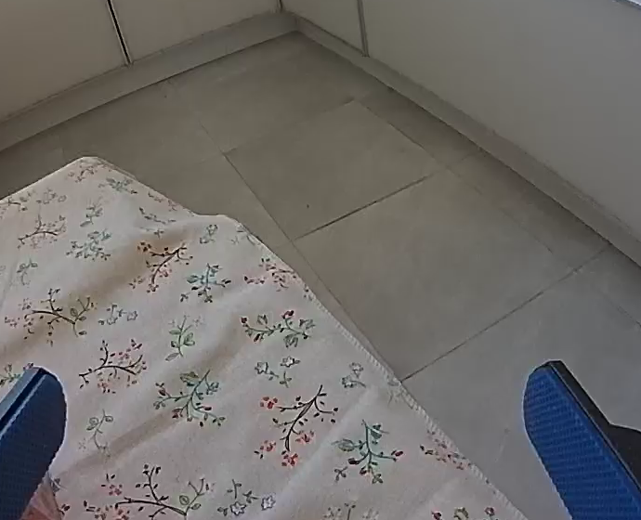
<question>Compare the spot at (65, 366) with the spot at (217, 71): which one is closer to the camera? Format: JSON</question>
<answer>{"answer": "spot at (65, 366)"}</answer>
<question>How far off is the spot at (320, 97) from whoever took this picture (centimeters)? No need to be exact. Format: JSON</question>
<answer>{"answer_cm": 117}</answer>
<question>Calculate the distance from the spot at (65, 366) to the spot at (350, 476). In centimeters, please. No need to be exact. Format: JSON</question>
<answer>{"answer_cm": 24}</answer>
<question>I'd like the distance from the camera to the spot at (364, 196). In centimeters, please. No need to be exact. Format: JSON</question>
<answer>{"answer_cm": 93}</answer>
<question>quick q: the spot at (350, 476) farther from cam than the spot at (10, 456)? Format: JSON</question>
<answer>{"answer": true}</answer>
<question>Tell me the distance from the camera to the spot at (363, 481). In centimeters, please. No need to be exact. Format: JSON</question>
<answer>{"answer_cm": 33}</answer>
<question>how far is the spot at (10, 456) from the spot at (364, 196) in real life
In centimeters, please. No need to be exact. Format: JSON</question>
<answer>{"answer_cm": 87}</answer>
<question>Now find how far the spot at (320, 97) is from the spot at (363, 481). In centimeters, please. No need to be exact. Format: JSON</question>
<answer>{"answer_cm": 97}</answer>
